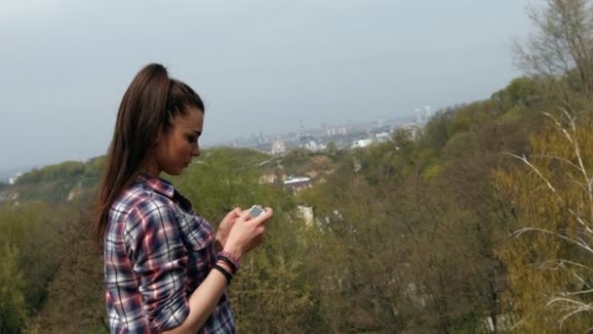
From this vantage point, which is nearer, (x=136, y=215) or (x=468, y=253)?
(x=136, y=215)

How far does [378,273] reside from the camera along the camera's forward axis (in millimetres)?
17062

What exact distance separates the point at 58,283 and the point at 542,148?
13603 millimetres

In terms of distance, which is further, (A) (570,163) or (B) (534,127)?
(B) (534,127)

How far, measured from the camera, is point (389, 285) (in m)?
17.0

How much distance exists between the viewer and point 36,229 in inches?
1051

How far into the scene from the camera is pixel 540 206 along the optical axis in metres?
10.5

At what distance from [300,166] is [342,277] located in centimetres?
3870

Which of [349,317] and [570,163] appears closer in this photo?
[570,163]

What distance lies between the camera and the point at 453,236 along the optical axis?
17125mm

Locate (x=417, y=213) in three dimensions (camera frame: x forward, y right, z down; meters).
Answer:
(19.23, 3.75, 1.43)

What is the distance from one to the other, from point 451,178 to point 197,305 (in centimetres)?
1940

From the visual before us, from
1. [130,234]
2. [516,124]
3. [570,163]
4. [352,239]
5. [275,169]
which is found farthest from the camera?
[275,169]

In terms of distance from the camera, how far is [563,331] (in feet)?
31.2

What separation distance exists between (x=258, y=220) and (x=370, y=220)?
1743 cm

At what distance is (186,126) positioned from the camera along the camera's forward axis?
1572mm

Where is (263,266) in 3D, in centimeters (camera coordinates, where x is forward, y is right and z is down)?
(1638, -86, 260)

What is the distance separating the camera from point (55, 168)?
60719 millimetres

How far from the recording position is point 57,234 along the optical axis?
2503 cm

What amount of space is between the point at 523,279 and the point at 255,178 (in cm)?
1460

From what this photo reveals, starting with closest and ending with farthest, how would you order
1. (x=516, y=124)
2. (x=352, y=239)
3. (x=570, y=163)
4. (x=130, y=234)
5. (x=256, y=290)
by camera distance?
(x=130, y=234) < (x=570, y=163) < (x=256, y=290) < (x=352, y=239) < (x=516, y=124)

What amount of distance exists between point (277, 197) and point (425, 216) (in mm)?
6387

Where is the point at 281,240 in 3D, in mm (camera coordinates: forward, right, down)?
(18688, -453, 2207)
